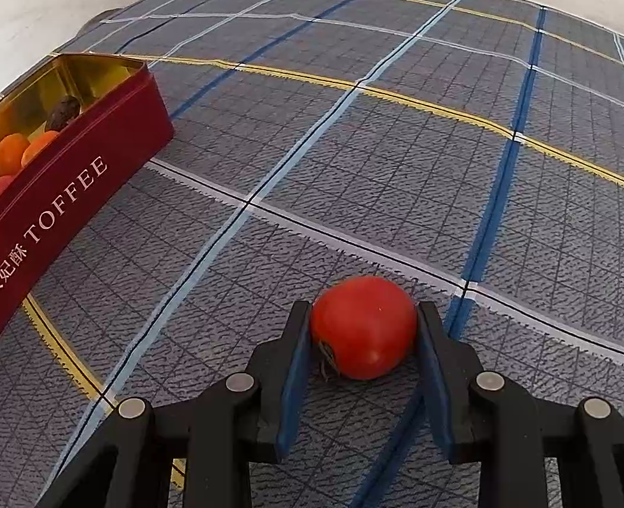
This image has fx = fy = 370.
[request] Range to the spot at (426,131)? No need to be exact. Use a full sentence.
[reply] The distance from the camera to the spot at (426,131) is 19 cm.
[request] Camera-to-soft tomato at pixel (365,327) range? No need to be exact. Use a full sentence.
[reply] The soft tomato at pixel (365,327) lies at roughly 10 cm from the camera.
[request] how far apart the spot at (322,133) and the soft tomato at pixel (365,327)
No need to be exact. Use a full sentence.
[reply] Measured point to point, the spot at (322,133) and the soft tomato at pixel (365,327) are 13 cm apart.
